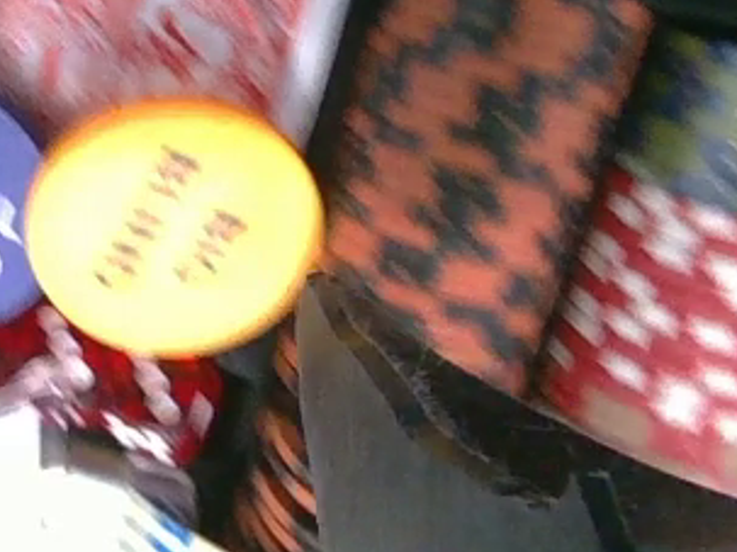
What depth would a depth sensor at the camera report for pixel <259, 339>? Round it.
Answer:
19 centimetres.
Guess how far pixel <604, 382> is from the lens. Round it.
Answer:
18 centimetres.
Quick check: how far is pixel <451, 203> from pixel <259, 339>? Round it.
Answer:
5 centimetres.
what's the real distance pixel <604, 382> to pixel <677, 290>
Round it.
Answer:
2 centimetres.
For pixel <261, 368> and pixel <451, 203>, how much farther from the camera is the first? Round it.
Answer:
3 centimetres.
From this vantage point, how far off is pixel <597, 30>? Round it.
Answer:
16 centimetres.
Where along the depth axis is pixel <677, 290>, counting from the camera? Round it.
Answer:
18 centimetres.
